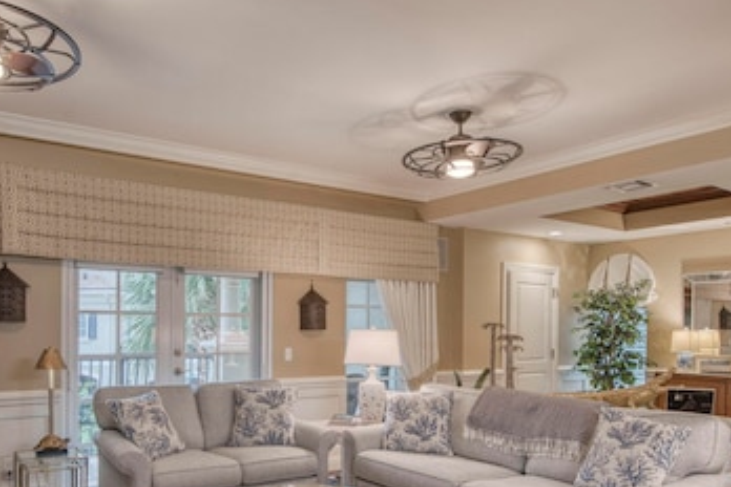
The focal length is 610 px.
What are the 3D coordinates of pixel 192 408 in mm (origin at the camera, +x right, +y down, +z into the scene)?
(-1225, 1165, 4073)

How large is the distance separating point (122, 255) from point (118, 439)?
143 centimetres

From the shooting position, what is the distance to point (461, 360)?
259 inches

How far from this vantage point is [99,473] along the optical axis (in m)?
3.80

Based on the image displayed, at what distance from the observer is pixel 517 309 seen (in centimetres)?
732

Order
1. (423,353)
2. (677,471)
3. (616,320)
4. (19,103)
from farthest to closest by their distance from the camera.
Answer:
1. (616,320)
2. (423,353)
3. (19,103)
4. (677,471)

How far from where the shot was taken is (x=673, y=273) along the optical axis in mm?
7721

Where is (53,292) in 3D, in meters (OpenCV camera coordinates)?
(-2.23, 0.35, 4.08)

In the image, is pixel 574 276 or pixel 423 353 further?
pixel 574 276

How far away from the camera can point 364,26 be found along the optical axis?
9.94 ft

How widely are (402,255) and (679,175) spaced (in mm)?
2337

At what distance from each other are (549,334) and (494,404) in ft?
13.1

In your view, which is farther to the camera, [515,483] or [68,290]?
[68,290]

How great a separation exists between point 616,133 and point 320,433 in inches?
116

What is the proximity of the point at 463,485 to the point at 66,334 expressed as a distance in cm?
288

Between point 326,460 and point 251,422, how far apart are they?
23.1 inches

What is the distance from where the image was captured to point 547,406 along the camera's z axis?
12.3ft

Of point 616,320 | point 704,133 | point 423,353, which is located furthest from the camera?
point 616,320

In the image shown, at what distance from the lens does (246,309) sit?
5224 millimetres

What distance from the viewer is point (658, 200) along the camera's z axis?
728 centimetres

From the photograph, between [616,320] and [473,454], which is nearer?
[473,454]

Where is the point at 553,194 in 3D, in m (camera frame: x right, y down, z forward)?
(1.46, -0.35, 5.33)

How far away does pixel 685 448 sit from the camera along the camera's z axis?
10.2 ft
